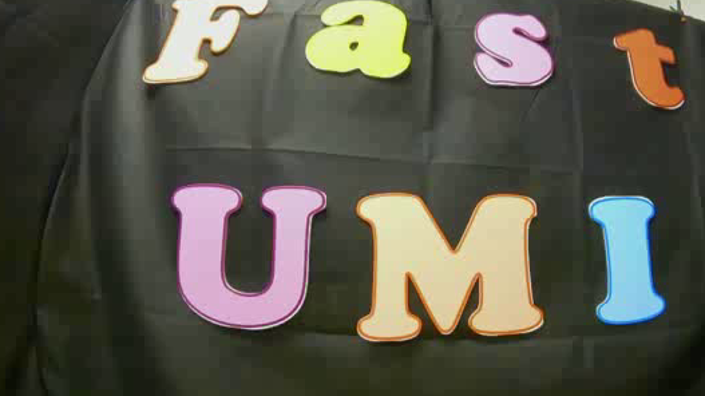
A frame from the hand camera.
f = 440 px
depth at point <163, 311> ... 767 mm.
point <343, 78> range from camera ... 865 mm.
dist point <163, 311> to point <343, 78> ... 656 mm.
camera proximity point <273, 138> vs point <329, 393> ... Point <329, 393>.
distance from camera to point <492, 226> ... 749 mm.
point <431, 137> observed depth ... 823 mm.
sensor-to-point <276, 95> distance ... 862 mm.
